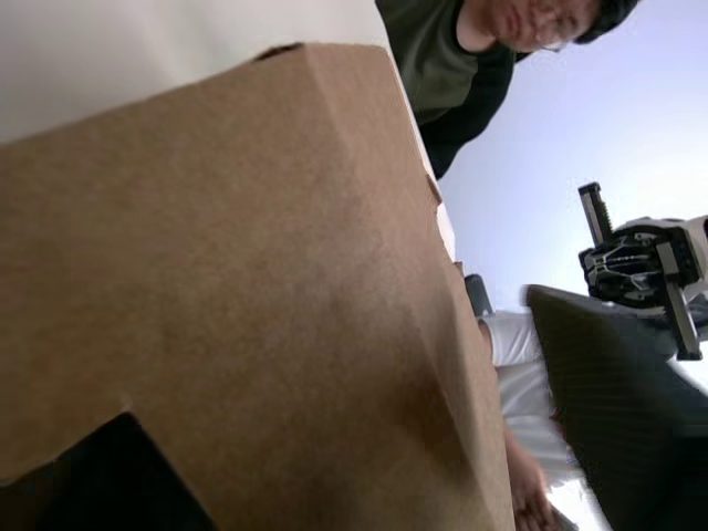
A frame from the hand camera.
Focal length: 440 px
Of the surface at (237, 106) and the surface at (469, 35), the more remote from the camera is the surface at (469, 35).
The segment joining the surface at (144, 364) and the surface at (469, 35) has a length of 94.4 cm.
The range from the camera to the surface at (144, 364) is 5.1 cm.
The picture puts the surface at (226, 219) at a depth of 5.4 cm.
